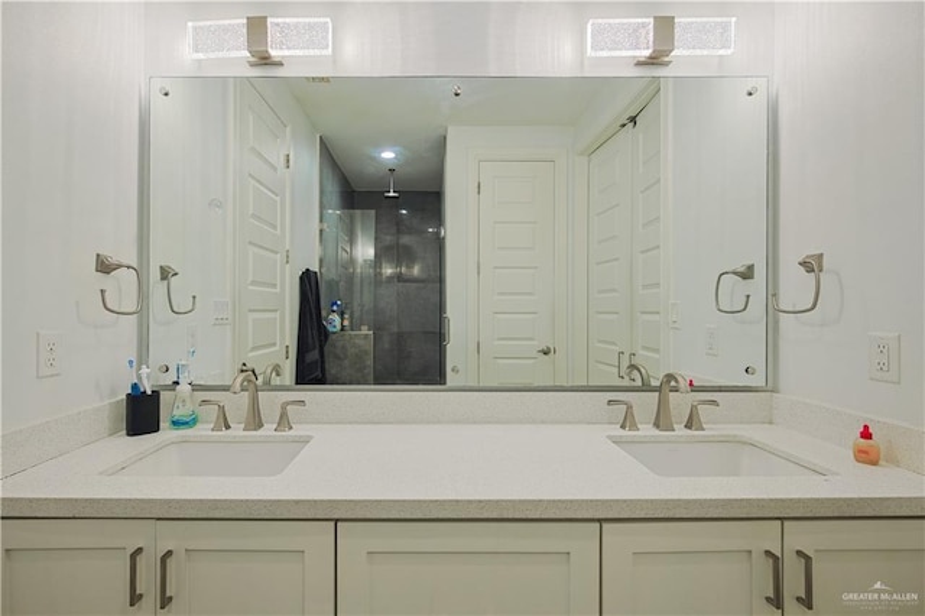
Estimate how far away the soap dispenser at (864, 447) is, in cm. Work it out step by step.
Opposite edges: (866, 423), (866, 465)
Physical span ~ 9.8 cm
Apparent span = 465 - 423 = 42 px
Focal length ~ 480 px
Depth = focal length * physical span / apparent span = 480 * 9.8 / 42 = 112.0 cm
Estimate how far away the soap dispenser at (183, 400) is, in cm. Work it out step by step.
Opposite edges: (184, 362), (184, 429)
Physical span ~ 20.6 cm
Apparent span = 429 - 362 = 67 px
Depth = focal length * physical span / apparent span = 480 * 20.6 / 67 = 147.6 cm
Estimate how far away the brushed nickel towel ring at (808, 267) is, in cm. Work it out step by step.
Opposite edges: (804, 255), (804, 314)
Physical span ~ 16.5 cm
Apparent span = 314 - 255 = 59 px
Depth = focal length * physical span / apparent span = 480 * 16.5 / 59 = 134.2 cm
